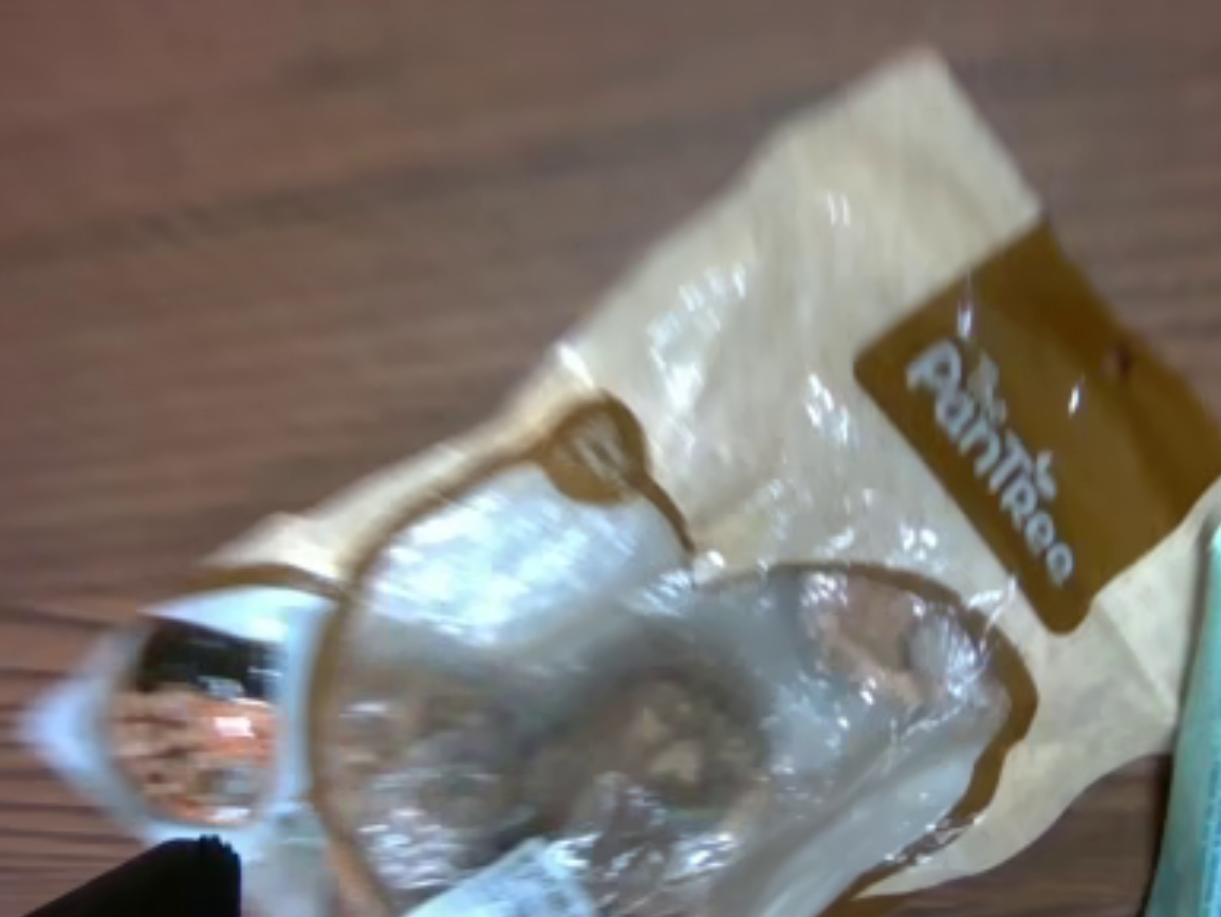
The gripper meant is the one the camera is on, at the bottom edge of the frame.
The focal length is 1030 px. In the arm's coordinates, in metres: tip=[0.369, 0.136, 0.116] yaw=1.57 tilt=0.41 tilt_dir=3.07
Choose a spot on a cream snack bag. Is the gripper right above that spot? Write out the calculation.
Cream snack bag: at (705, 655)
Going straight down, the gripper lands at: (721, 690)
Offset right in the image ≈ -0.003 m
Offset up in the image ≈ 0.007 m
Image right, in the arm's axes = (cos(yaw), sin(yaw)) = (cos(1.57), sin(1.57)) = (0.001, 1.000)
Image up, in the arm's axes = (-sin(yaw), cos(yaw)) = (-1.000, 0.001)
Move = offset right * image right + offset up * image up = -0.003 * (0.001, 1.000) + 0.007 * (-1.000, 0.001) = (-0.007, -0.003) m
Goal = tip + move = (0.369, 0.136) + (-0.007, -0.003) = (0.362, 0.133) m
Distance to move = sqrt((-0.007)^2 + (-0.003)^2) = 0.008 m
Lined up (within 0.02 m)? 0.008 < 0.02, so yes
